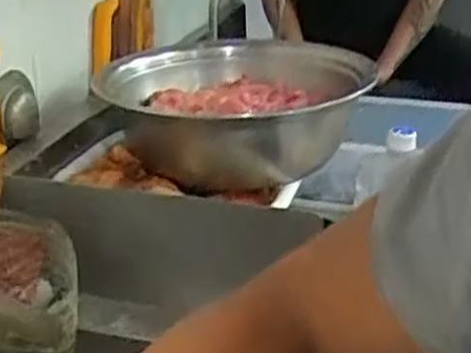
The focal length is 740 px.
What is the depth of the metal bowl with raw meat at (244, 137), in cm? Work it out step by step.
Edges: (92, 92), (375, 77)
True size ≈ 38.9 cm
Size in pixels = √((375 − 92)² + (92 − 77)²) = 283 px
Depth = focal length × true size ÷ size in pixels = 740 × 38.9 ÷ 283 = 101.7 cm
